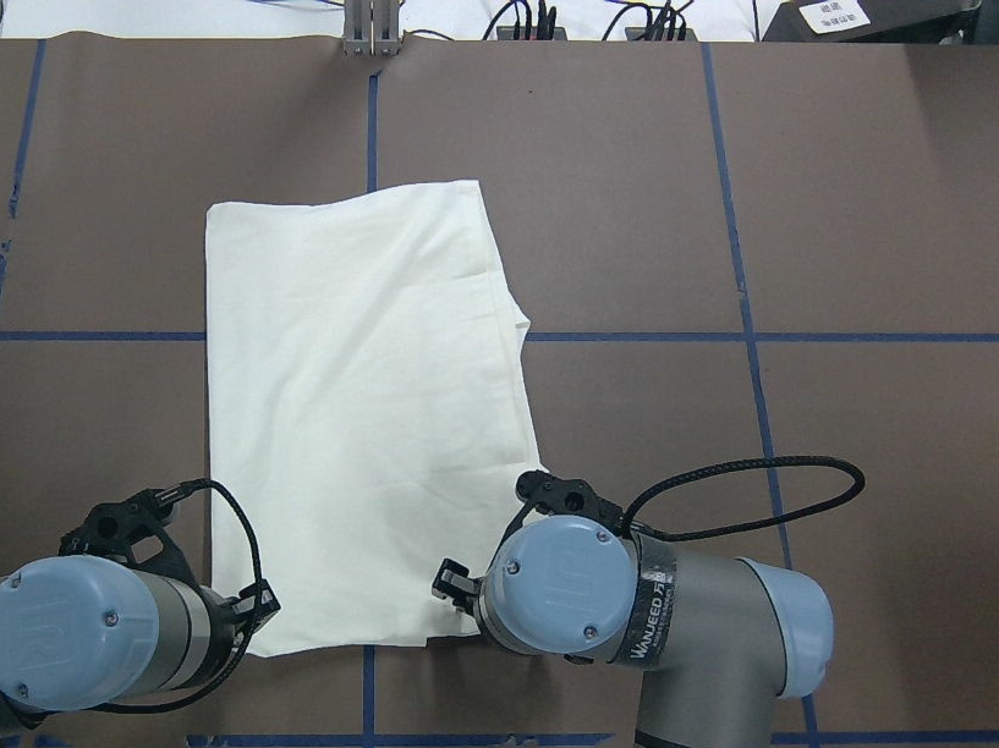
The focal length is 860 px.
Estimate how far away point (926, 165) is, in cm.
98.5
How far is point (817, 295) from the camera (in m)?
0.928
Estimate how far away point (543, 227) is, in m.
0.946
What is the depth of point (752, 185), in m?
0.977
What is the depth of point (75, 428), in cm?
85.8
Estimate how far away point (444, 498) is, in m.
0.830
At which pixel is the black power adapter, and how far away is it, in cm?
(788, 21), 112.8 cm
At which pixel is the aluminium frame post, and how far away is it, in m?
(371, 28), 0.993 m
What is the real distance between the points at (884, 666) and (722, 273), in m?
0.428
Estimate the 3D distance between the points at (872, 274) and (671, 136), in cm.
27.0
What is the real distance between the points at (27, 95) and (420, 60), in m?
0.466
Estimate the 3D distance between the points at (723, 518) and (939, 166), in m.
0.522
